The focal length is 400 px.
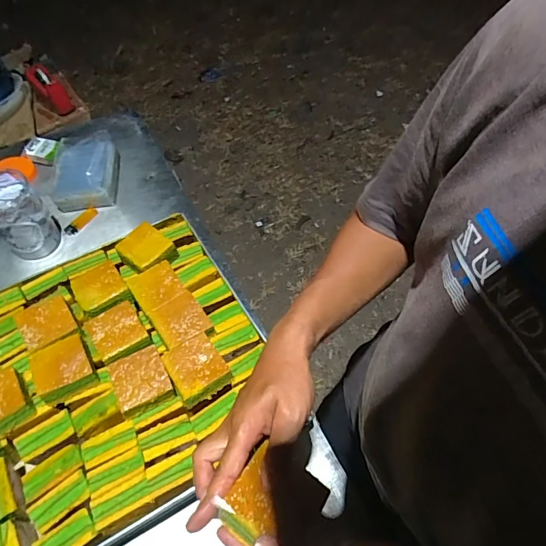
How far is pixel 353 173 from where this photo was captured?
2040 millimetres

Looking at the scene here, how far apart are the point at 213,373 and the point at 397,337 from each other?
27.1 centimetres

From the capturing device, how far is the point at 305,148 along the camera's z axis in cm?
216.6

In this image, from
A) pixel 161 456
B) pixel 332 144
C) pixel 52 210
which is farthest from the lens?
pixel 332 144

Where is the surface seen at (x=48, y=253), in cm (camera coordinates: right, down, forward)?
(-45.7, -3.9, 80.1)

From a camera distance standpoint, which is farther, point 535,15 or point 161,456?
point 161,456

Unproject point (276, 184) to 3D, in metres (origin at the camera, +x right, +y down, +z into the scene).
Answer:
(0.016, -0.441, 2.019)

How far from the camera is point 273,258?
1.781m

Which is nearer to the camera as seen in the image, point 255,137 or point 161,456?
point 161,456

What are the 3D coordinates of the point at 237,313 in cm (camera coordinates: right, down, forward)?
(-5.6, 6.4, 63.1)

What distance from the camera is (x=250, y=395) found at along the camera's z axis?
343 millimetres

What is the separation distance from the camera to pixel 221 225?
1907mm

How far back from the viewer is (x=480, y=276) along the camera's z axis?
263mm

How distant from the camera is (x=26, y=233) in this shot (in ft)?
2.428

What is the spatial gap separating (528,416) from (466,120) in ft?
0.628

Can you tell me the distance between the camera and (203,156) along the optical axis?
7.197 feet

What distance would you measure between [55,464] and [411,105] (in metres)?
2.359

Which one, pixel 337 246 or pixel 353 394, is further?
pixel 353 394

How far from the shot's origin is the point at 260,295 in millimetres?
1683

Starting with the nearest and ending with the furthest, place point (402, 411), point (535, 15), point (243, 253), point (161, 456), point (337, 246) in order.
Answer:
1. point (535, 15)
2. point (402, 411)
3. point (337, 246)
4. point (161, 456)
5. point (243, 253)

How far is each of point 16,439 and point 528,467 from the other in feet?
1.915

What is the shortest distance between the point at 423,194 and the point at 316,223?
1.537 metres

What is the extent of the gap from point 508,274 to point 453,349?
0.078 m
